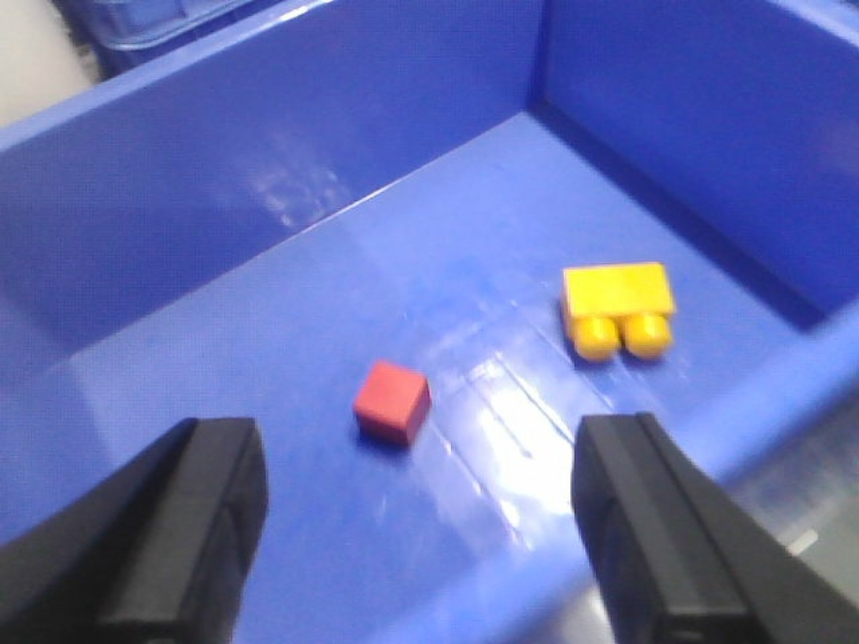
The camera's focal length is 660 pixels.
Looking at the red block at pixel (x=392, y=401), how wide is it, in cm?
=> 4.2 cm
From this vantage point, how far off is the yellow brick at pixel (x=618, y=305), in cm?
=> 40.1 cm
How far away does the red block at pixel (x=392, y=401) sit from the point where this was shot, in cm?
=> 38.2 cm
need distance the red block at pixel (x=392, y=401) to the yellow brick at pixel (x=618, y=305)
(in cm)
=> 14.8 cm
